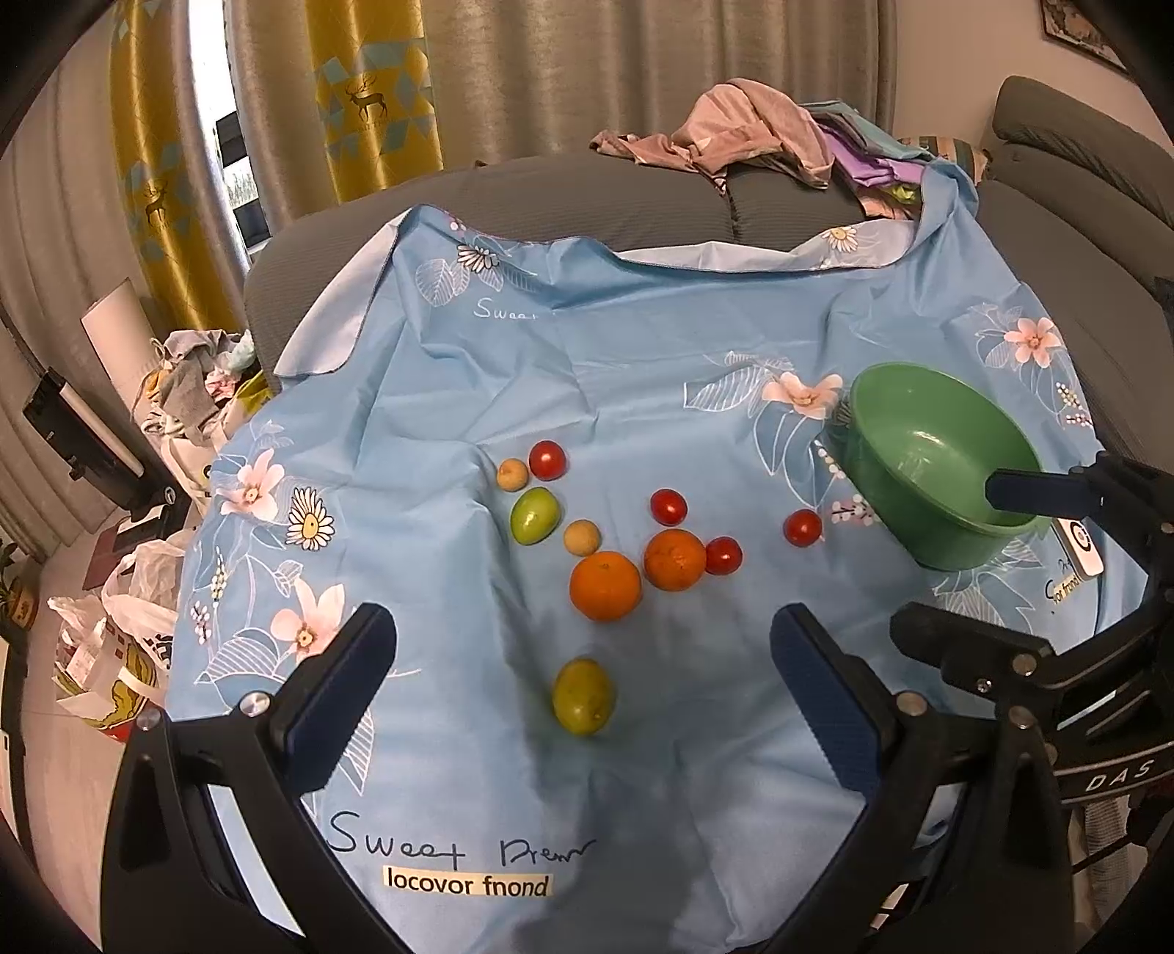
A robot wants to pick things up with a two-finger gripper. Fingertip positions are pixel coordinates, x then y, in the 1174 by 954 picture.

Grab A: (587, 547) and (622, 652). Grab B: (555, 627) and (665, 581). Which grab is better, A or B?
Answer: A

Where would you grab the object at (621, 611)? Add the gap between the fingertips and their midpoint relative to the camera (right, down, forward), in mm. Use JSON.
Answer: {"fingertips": [[594, 654], [616, 543]], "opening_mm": 87, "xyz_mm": [12, 77, 294]}

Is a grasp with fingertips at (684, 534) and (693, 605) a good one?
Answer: Yes

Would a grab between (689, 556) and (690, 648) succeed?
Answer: No

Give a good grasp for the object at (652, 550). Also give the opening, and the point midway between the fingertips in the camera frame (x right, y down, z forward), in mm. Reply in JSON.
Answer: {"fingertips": [[667, 522], [680, 621]], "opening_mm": 82, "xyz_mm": [59, 61, 306]}

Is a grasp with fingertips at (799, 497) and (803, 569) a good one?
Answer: Yes

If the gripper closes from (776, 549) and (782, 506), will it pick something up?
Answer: No

